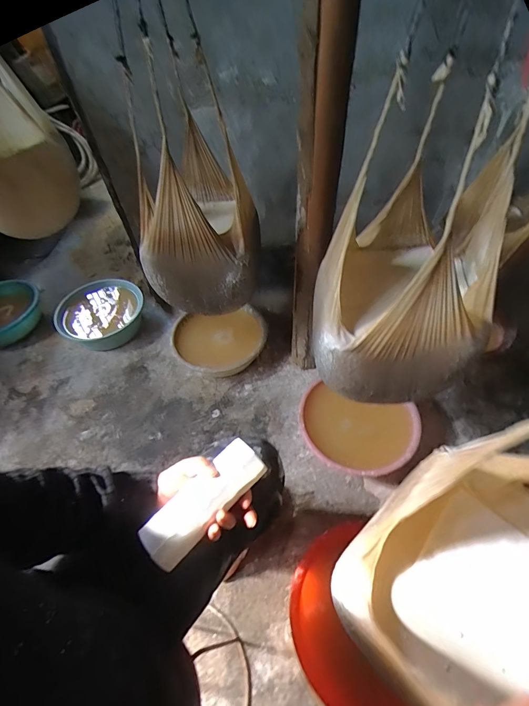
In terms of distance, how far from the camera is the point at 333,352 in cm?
64.9

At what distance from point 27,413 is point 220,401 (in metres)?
0.768

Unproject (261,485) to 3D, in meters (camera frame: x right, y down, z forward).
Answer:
(-0.005, 0.215, 0.564)

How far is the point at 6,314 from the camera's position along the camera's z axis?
1.599m

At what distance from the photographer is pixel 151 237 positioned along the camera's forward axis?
2.925 feet

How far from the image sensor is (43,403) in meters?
1.373

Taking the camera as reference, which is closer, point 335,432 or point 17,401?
point 335,432

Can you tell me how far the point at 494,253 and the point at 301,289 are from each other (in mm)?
625

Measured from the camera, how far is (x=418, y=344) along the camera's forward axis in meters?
0.613

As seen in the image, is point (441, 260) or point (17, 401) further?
point (17, 401)

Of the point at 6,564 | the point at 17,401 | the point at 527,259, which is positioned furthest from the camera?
the point at 17,401

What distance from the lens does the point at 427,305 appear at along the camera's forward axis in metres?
0.558

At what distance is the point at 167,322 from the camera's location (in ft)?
4.885

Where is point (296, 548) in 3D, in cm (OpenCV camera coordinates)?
(9.2, 55.6, 98.6)

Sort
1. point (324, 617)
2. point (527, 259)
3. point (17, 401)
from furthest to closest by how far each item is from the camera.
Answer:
point (17, 401)
point (527, 259)
point (324, 617)

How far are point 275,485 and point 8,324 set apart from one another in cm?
157.0

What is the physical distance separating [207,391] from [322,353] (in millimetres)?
707

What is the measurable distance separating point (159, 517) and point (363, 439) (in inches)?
30.19

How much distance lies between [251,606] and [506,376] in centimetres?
107.9

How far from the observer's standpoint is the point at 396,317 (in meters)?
0.575

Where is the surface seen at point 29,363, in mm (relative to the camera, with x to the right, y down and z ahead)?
(-1070, 49, 1583)

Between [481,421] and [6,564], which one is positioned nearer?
[6,564]

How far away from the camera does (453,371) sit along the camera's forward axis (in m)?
0.654
